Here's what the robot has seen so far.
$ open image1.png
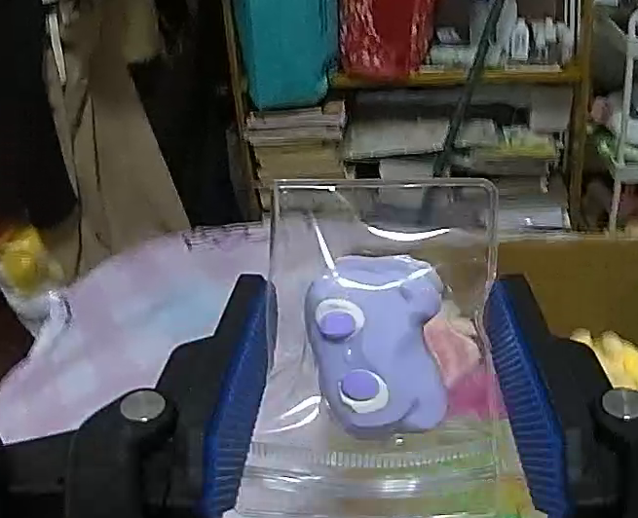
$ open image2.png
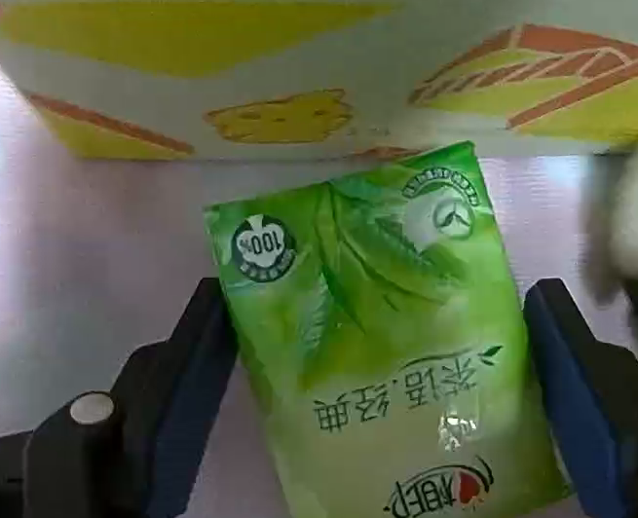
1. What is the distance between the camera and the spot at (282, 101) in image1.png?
109.4 centimeters
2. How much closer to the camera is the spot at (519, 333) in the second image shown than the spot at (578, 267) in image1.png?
26.5 centimeters
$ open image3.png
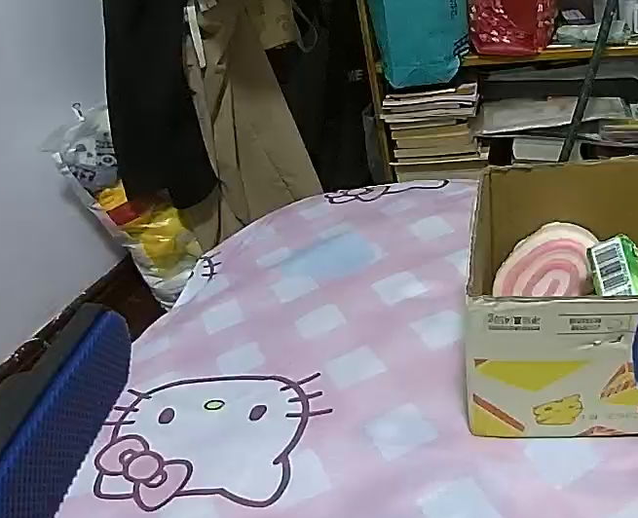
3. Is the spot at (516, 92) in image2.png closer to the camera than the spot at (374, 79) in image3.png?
yes
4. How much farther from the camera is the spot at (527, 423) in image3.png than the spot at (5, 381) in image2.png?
19.5 centimeters
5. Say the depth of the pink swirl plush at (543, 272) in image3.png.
35.6 centimeters
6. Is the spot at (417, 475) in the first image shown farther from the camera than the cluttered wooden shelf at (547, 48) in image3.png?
no
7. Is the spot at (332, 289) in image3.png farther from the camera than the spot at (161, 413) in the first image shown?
yes
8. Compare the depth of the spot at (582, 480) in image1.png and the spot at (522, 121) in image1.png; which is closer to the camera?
the spot at (582, 480) in image1.png
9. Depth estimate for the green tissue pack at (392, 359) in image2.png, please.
10.1 centimeters
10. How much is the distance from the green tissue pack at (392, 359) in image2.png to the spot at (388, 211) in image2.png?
2.6 centimeters
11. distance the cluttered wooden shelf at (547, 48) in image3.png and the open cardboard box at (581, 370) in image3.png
92.1 centimeters
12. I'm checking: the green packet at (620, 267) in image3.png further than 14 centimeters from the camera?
yes
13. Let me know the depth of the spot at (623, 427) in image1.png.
7.1 centimeters
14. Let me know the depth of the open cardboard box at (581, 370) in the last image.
28.6 centimeters
